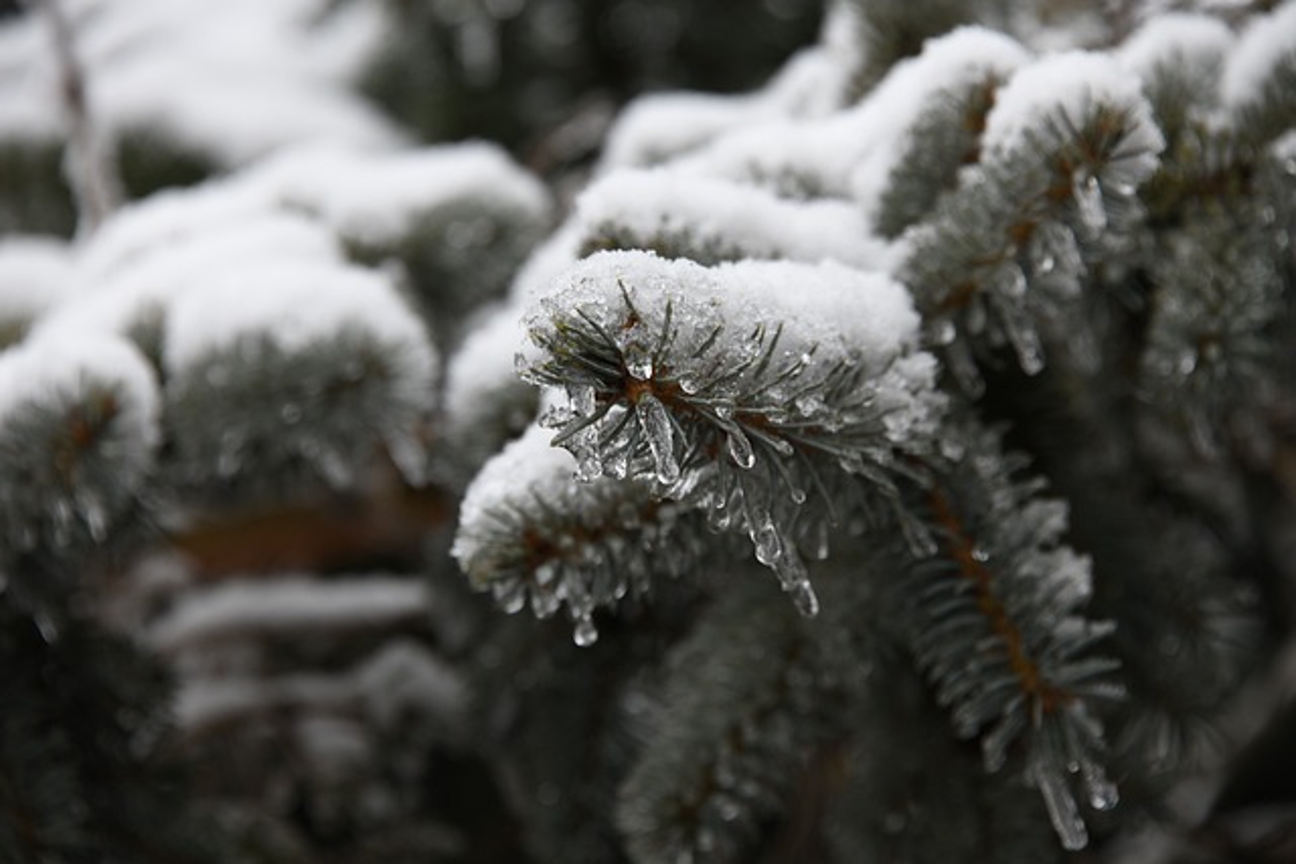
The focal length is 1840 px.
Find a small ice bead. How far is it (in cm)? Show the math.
Pixel: (659, 438)
Opposite edges: (646, 393), (673, 482)
Size in pixels = √((673 - 646)² + (482 - 393)²) = 93 px
Actual size ≈ 1.8 cm
Depth = focal length · actual size / size in pixels = 1840 · 1.8 / 93 = 35.6 cm
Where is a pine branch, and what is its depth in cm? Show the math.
Pixel: (1013, 632)
Opposite edges: (968, 429), (1078, 846)
Size in pixels = √((1078 - 968)² + (846 - 429)²) = 431 px
Actual size ≈ 10.1 cm
Depth = focal length · actual size / size in pixels = 1840 · 10.1 / 431 = 43.1 cm
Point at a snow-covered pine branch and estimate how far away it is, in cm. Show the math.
Pixel: (736, 385)
Opposite edges: (529, 349), (934, 425)
Size in pixels = √((934 - 529)² + (425 - 349)²) = 412 px
Actual size ≈ 8.4 cm
Depth = focal length · actual size / size in pixels = 1840 · 8.4 / 412 = 37.5 cm
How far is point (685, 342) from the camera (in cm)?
36.2
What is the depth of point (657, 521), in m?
0.428
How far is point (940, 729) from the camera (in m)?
0.523
